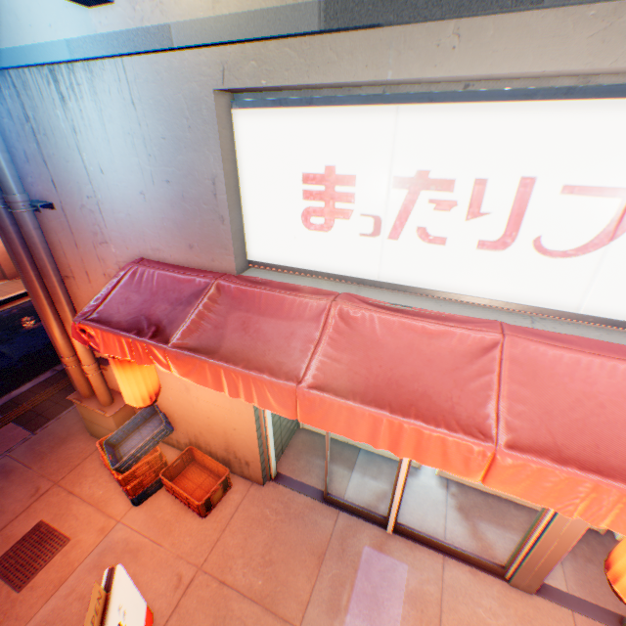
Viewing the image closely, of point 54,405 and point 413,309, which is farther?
point 54,405

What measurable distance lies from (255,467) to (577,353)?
4.53m

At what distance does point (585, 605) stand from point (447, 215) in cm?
516

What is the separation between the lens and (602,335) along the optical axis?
237 centimetres

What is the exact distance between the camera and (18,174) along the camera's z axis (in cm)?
366

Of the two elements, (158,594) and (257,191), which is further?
(158,594)

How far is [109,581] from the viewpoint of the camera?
2734 millimetres

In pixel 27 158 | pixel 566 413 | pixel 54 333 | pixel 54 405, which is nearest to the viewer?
pixel 566 413

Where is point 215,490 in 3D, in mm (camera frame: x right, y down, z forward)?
(-1501, 2738, 4828)

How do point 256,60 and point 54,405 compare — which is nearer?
point 256,60

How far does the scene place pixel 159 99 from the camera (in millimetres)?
2752

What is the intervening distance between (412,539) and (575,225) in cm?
454

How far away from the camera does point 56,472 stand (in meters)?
5.39

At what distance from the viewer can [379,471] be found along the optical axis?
5422 millimetres

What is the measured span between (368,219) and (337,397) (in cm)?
154

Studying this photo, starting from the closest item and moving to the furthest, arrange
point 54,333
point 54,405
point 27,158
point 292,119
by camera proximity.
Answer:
1. point 292,119
2. point 27,158
3. point 54,333
4. point 54,405

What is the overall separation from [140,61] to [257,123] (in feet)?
3.61

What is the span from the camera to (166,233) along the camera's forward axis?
3.45 meters

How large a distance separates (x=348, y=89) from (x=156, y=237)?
2.49m

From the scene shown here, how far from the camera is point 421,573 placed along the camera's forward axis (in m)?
4.17

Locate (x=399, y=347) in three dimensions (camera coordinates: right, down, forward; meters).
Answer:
(0.70, 0.28, 2.52)

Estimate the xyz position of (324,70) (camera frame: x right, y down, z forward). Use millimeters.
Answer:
(78, -1677, 2168)

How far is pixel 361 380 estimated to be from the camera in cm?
240
